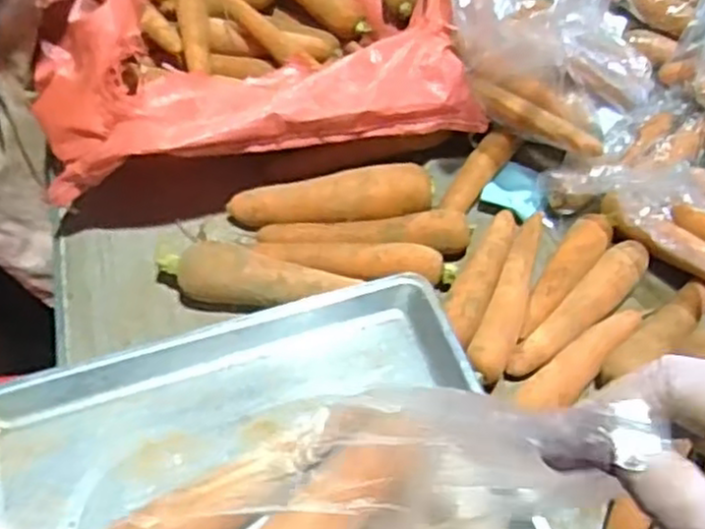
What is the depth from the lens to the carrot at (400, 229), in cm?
74.6
